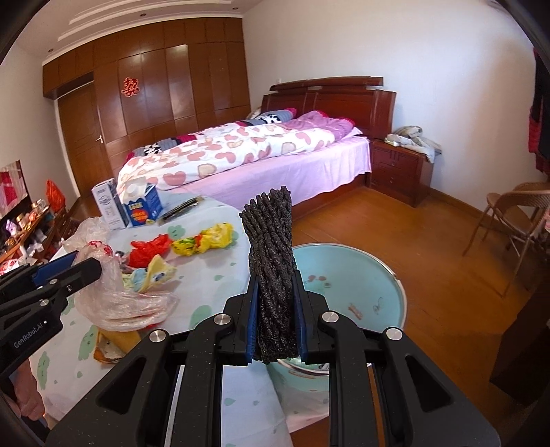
**Question:** Between the spot at pixel <445, 219> and the spot at pixel <269, 66>, which is at greater depth?
**Answer:** spot at pixel <269, 66>

**Question:** Determine whether the spot at pixel <280, 160> or the spot at pixel <177, 82> is closer to the camera.
**Answer:** spot at pixel <280, 160>

**Question:** I need to know: is the spot at pixel <110, 314> over 0.3 m from the camera? Answer yes or no.
**Answer:** no

